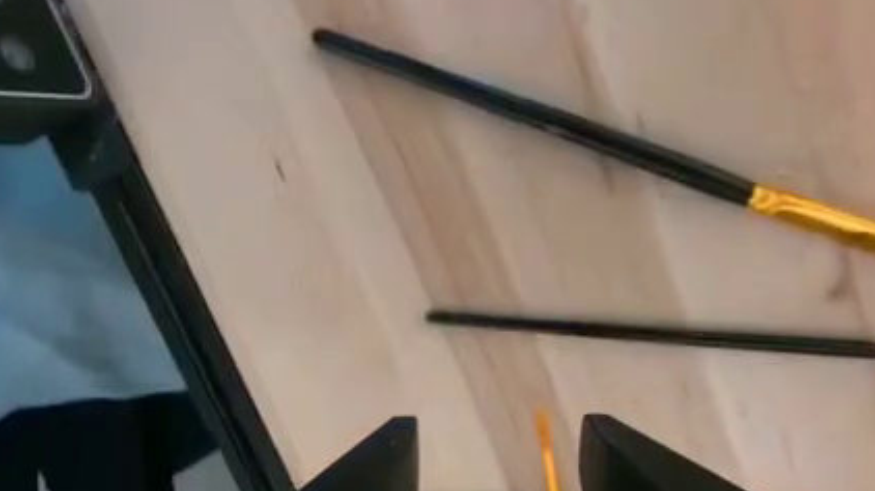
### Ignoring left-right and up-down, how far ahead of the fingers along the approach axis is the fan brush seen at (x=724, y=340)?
85 mm

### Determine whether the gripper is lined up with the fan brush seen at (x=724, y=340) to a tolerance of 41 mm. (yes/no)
no

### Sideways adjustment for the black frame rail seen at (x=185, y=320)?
left 99 mm

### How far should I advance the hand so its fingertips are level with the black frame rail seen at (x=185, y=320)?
115 mm

